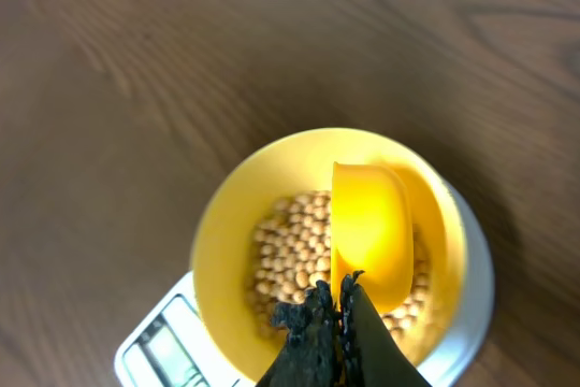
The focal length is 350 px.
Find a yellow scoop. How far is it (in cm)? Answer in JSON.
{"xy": [371, 211], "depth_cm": 12.3}
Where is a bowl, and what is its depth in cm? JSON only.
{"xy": [288, 170], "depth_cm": 18.9}
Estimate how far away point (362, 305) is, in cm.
7.9
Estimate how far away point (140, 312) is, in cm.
24.3
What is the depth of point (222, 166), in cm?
28.2
